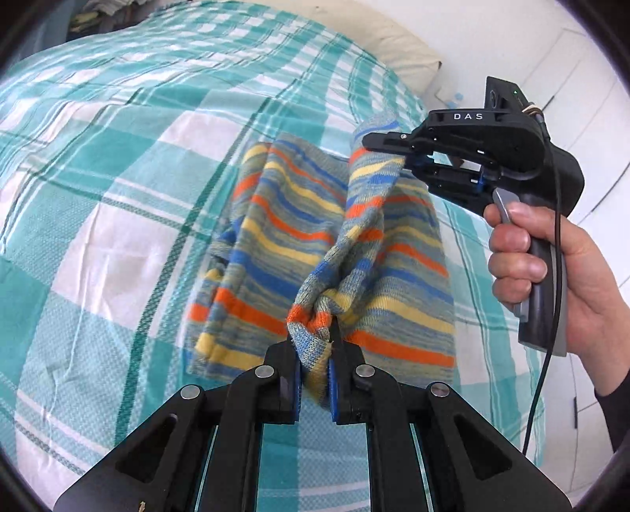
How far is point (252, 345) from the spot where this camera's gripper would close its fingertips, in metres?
0.04

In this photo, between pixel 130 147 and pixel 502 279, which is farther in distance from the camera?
pixel 130 147

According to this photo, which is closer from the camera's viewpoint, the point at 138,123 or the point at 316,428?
the point at 316,428

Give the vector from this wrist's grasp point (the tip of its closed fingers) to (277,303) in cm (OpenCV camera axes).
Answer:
(-2.1, -0.9, 1.8)

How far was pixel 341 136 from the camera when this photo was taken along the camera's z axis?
0.33 meters

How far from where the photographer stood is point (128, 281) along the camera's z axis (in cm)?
11.6

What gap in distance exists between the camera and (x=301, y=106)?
0.33m

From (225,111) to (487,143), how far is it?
286mm

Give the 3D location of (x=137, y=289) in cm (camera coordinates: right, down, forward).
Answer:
(-10.3, 1.7, 11.6)

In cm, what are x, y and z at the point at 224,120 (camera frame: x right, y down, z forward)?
(-10.3, -16.6, 24.0)

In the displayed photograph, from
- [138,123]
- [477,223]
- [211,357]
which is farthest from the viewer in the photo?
[477,223]

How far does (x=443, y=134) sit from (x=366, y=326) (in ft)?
0.47

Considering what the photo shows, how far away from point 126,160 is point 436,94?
190.3cm

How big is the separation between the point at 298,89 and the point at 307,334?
57.5 cm

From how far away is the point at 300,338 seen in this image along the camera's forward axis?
3.93 inches

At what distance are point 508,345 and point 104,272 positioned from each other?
479 mm

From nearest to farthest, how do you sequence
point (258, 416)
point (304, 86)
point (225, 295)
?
point (258, 416) → point (225, 295) → point (304, 86)

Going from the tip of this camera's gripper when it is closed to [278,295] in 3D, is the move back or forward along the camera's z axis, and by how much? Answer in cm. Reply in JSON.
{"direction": "forward", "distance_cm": 2.1}

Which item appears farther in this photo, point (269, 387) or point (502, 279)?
point (502, 279)

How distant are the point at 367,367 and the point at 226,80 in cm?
47.8

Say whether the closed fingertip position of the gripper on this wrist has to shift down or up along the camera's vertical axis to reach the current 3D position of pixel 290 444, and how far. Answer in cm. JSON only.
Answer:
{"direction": "down", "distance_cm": 6.6}

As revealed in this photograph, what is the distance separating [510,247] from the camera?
12.0 cm

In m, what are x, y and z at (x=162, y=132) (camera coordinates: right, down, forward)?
(-0.153, -0.132, 0.189)

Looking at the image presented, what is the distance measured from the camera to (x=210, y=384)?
10.9cm

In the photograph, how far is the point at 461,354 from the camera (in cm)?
20.7

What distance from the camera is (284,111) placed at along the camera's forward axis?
0.30 meters

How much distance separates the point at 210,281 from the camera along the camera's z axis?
0.14m
